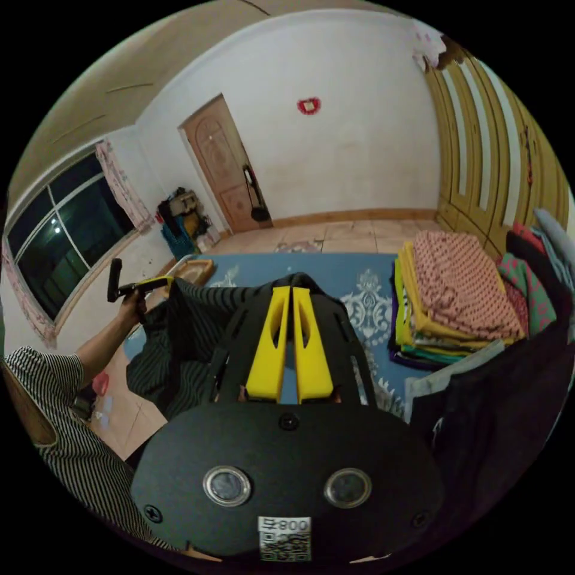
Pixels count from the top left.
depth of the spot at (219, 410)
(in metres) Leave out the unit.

0.05

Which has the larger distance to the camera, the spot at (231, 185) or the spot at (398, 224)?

spot at (231, 185)

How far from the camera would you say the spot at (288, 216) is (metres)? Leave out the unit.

2.48

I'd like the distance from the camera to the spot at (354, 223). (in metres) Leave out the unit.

2.10

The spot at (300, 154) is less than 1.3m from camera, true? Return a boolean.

false

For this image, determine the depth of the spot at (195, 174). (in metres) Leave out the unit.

2.28

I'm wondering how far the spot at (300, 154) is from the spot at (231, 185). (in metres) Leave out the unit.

1.32

